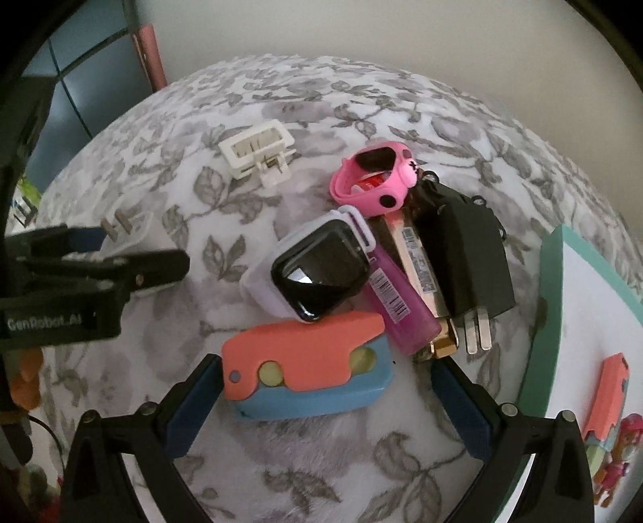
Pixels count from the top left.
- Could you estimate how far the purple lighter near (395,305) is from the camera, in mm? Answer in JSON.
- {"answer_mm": 95}
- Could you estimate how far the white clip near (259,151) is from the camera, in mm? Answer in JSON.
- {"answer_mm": 151}
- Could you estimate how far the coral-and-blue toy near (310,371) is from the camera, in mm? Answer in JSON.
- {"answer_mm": 92}
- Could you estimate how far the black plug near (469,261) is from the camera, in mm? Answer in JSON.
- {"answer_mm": 90}
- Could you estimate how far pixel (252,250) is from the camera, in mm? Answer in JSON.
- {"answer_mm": 142}
